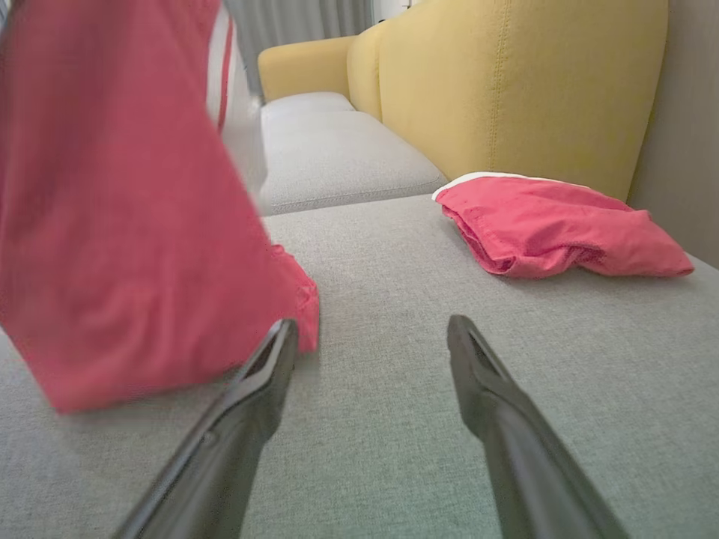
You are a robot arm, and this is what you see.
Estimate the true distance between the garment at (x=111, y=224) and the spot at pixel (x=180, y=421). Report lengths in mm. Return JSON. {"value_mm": 113}
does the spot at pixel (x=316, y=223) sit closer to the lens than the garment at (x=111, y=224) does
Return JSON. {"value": false}
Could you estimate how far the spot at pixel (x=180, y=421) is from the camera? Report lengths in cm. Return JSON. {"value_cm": 20.3}
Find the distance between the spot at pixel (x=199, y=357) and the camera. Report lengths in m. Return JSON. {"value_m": 0.208}
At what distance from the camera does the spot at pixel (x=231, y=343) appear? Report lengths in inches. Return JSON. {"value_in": 8.3}
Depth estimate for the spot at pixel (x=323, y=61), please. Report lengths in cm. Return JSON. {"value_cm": 262.8}
